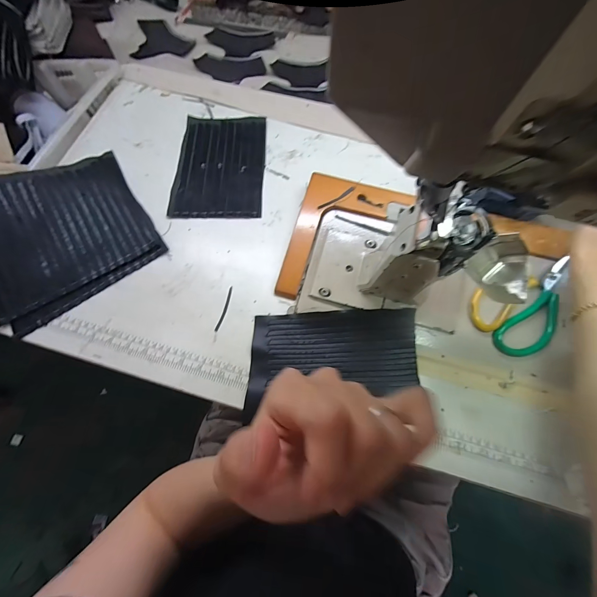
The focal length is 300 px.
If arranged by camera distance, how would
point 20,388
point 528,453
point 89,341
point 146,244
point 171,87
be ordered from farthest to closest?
point 20,388
point 171,87
point 146,244
point 89,341
point 528,453

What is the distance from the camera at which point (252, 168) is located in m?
0.49

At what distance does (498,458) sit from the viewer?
0.35 metres

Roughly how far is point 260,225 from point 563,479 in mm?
494

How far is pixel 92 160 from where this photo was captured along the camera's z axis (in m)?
0.49

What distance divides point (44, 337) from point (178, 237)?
21.8 centimetres

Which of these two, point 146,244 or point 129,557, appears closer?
point 129,557

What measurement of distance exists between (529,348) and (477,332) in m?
0.06

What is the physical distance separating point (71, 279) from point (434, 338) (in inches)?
19.90

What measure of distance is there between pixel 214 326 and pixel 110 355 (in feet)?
0.45

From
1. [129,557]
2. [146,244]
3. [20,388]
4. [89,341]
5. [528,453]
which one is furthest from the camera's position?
[20,388]

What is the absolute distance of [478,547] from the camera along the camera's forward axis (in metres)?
0.95

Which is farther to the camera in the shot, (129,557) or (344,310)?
(344,310)

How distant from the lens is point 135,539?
236 millimetres

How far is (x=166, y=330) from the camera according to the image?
0.40m

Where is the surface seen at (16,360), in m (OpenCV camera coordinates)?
(-1.006, 0.222, 1.062)

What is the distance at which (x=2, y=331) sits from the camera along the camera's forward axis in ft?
1.29

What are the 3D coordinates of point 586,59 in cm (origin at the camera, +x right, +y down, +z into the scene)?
(8.3, -6.9, 8.6)

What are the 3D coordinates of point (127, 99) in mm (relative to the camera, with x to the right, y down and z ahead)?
(-307, -358, 536)

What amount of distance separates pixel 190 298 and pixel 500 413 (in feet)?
1.40

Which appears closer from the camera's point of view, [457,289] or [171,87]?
[457,289]

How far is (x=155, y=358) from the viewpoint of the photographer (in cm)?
38.7

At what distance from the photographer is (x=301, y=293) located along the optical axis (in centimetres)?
41.4
